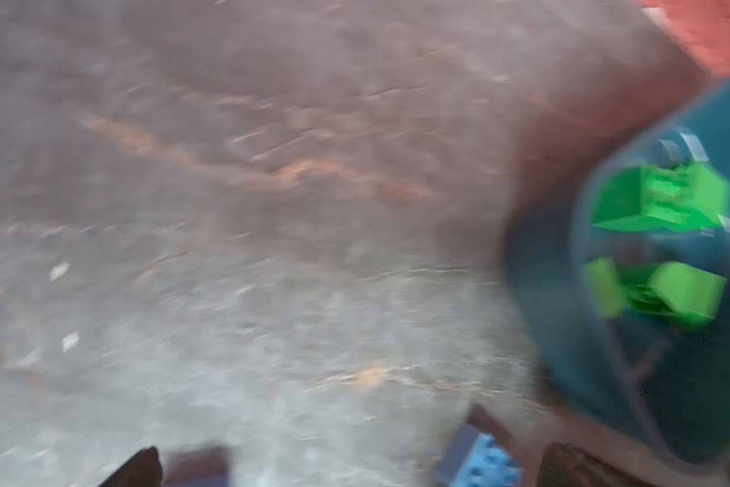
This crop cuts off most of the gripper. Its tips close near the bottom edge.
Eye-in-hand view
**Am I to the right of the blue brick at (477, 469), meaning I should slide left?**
no

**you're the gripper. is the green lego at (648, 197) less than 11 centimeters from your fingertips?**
no

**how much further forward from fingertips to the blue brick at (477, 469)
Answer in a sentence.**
Looking down the gripper's axis, the fingertips are behind the blue brick at (477, 469) by 0.073 meters.

